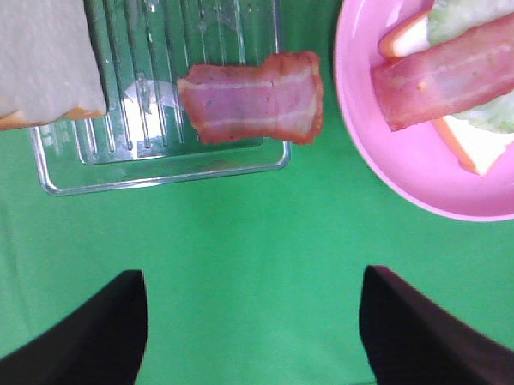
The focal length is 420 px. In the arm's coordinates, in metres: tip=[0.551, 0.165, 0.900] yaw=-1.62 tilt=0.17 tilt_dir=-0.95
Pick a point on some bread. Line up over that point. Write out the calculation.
Bread: pixel (39, 75)
Going straight down, the gripper lands at: (214, 172)
Gap right in the image ~ -0.079 m
Gap up in the image ~ 0.060 m
Image right, in the arm's axes = (cos(yaw), sin(yaw)) = (cos(-1.62), sin(-1.62)) = (-0.049, -0.999)
Image up, in the arm's axes = (-sin(yaw), cos(yaw)) = (0.999, -0.049)
Move = gap right * image right + gap up * image up = -0.079 * (-0.049, -0.999) + 0.060 * (0.999, -0.049) = (0.064, 0.076) m
Target = tip + move = (0.551, 0.165) + (0.064, 0.076) = (0.615, 0.241) m
Length of the move = sqrt(0.064**2 + 0.076**2) = 0.099 m
Lined up to begin with (within 0.02 m)? 0.099 >= 0.02, so no
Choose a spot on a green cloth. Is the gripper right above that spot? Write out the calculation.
Green cloth: pixel (252, 261)
Going straight down, the gripper lands at: (214, 172)
Gap right in the image ~ 0.026 m
Gap up in the image ~ -0.063 m
Image right, in the arm's axes = (cos(yaw), sin(yaw)) = (cos(-1.62), sin(-1.62)) = (-0.049, -0.999)
Image up, in the arm's axes = (-sin(yaw), cos(yaw)) = (0.999, -0.049)
Move = gap right * image right + gap up * image up = 0.026 * (-0.049, -0.999) + (-0.063) * (0.999, -0.049) = (-0.064, -0.023) m
Target = tip + move = (0.551, 0.165) + (-0.064, -0.023) = (0.487, 0.142) m
Length of the move = sqrt((-0.064)**2 + (-0.023)**2) = 0.068 m
Lined up (within 0.02 m)? 0.068 >= 0.02, so no
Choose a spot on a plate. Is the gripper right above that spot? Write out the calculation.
Plate: pixel (411, 159)
Going straight down, the gripper lands at: (214, 172)
Gap right in the image ~ 0.131 m
Gap up in the image ~ 0.010 m
Image right, in the arm's axes = (cos(yaw), sin(yaw)) = (cos(-1.62), sin(-1.62)) = (-0.049, -0.999)
Image up, in the arm's axes = (-sin(yaw), cos(yaw)) = (0.999, -0.049)
Move = gap right * image right + gap up * image up = 0.131 * (-0.049, -0.999) + 0.010 * (0.999, -0.049) = (0.004, -0.131) m
Target = tip + move = (0.551, 0.165) + (0.004, -0.131) = (0.555, 0.034) m
Length of the move = sqrt(0.004**2 + (-0.131)**2) = 0.131 m
Lined up (within 0.02 m)? 0.131 >= 0.02, so no
